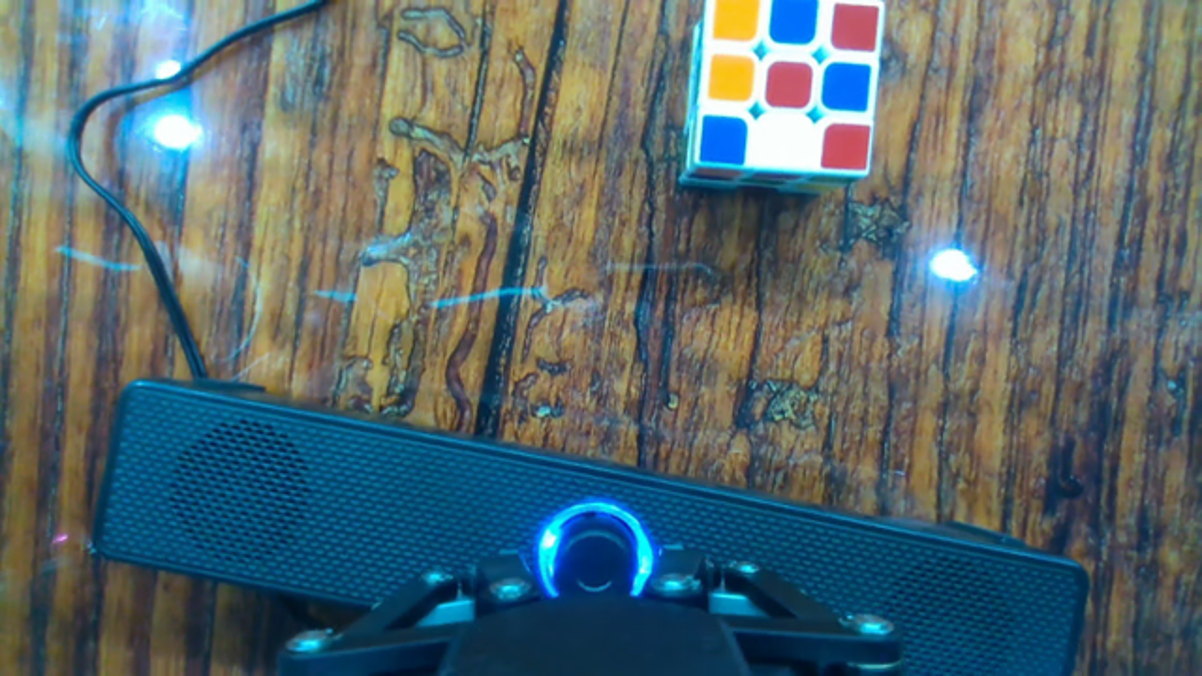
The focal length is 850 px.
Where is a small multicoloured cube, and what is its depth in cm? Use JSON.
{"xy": [785, 53], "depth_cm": 26.5}
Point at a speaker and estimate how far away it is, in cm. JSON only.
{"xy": [282, 496], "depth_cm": 27.2}
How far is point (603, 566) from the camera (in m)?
0.26
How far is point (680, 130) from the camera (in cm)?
32.3
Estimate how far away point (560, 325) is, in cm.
32.8
